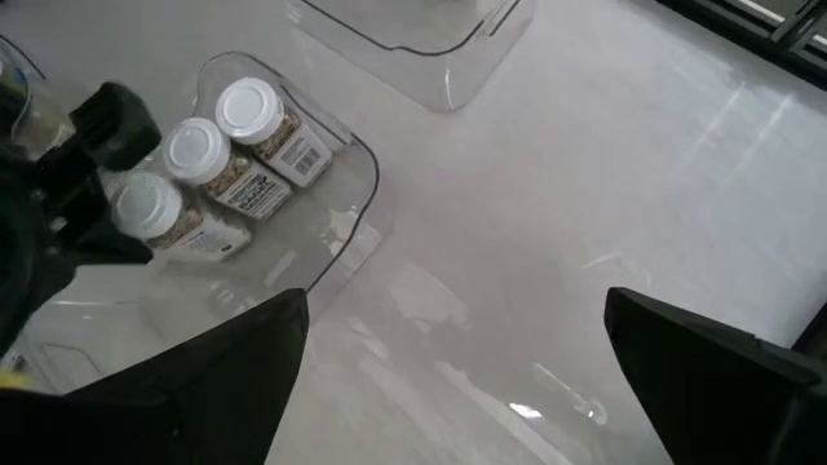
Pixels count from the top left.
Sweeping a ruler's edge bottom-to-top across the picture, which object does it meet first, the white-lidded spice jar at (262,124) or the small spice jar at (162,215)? The small spice jar.
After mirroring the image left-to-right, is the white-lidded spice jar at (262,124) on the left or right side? Right.
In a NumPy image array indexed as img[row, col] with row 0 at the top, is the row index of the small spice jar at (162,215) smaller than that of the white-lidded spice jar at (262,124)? No.
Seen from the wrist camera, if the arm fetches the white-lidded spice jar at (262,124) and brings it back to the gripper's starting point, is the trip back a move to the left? No.
